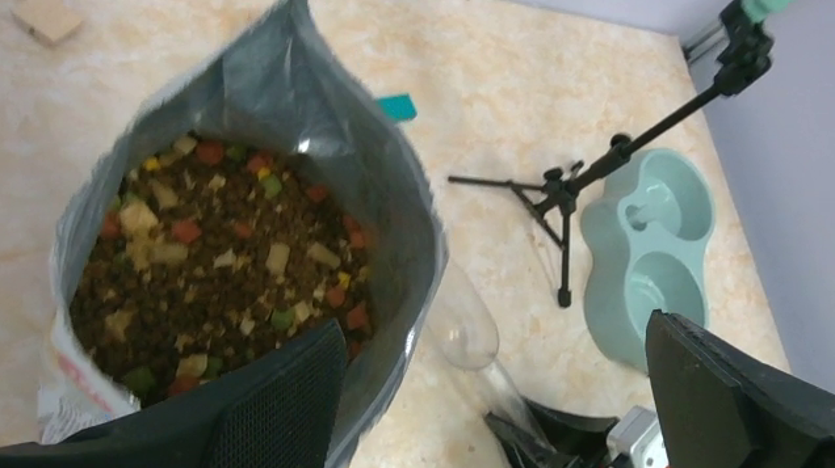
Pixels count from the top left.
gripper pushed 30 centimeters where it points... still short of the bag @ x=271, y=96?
No.
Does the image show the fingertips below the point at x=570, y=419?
No.
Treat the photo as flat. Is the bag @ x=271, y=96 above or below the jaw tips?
Above.
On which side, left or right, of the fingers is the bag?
Left.
